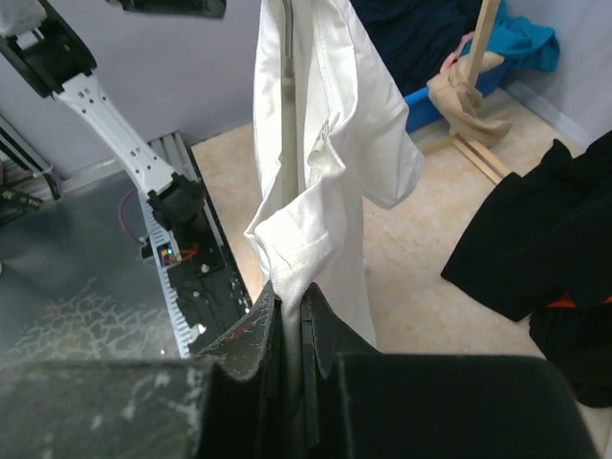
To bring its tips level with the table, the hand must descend 45.1 cm.
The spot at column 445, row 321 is 0.0 cm above the table.
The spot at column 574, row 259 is 28.2 cm above the table.
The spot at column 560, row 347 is 2.2 cm above the table.
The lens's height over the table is 58.6 cm.
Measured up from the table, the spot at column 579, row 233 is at 32.1 cm.
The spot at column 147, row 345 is 0.0 cm above the table.
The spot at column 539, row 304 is 3.8 cm above the table.
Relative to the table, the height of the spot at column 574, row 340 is 3.3 cm.
